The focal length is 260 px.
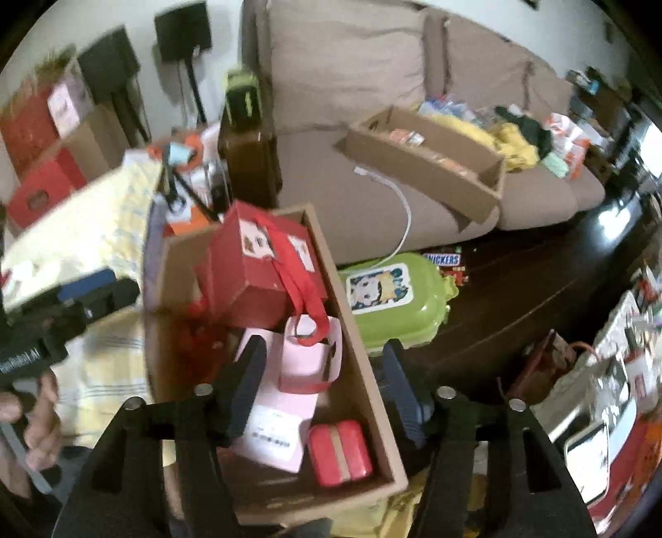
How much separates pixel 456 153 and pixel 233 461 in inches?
33.13

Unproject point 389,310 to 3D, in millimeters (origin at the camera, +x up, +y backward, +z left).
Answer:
(-74, -509, -133)

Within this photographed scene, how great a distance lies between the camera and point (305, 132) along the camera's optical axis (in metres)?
0.67

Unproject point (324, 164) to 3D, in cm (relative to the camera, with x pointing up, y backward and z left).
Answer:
(26.6, -57.9, 0.1)

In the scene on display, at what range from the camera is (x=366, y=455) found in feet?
0.72

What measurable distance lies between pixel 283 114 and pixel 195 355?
2.228 feet

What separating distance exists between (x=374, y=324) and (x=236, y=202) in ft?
1.18

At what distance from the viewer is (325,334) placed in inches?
12.24

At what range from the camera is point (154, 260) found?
308 mm

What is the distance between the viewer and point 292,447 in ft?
0.82

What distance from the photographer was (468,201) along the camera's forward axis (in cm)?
47.4

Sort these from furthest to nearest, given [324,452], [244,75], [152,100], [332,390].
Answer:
[152,100] > [244,75] > [332,390] > [324,452]

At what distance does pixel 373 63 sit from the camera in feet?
1.90

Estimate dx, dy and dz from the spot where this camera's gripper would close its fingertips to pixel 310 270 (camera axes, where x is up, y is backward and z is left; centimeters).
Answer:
(4.2, -17.1, 1.8)

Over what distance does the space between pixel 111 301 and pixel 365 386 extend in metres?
0.23

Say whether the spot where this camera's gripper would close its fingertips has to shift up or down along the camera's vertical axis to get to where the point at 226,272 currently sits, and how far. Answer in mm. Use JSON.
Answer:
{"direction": "up", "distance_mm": 39}

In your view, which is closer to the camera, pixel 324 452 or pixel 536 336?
pixel 324 452

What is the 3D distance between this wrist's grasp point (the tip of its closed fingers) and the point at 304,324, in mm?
180

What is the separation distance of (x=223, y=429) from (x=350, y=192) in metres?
0.53

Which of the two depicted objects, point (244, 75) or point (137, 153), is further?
point (137, 153)

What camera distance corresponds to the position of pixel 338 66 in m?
0.56

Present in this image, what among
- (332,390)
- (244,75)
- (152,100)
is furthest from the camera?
(152,100)

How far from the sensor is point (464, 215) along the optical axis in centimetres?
53.6

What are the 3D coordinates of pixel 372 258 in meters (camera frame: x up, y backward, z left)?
(0.036, -0.571, -0.108)

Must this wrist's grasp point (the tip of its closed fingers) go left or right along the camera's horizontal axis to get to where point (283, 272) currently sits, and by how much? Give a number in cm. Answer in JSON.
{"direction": "left", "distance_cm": 4.6}

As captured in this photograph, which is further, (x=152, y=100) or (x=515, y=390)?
(x=152, y=100)

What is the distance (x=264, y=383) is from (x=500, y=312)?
0.92 metres
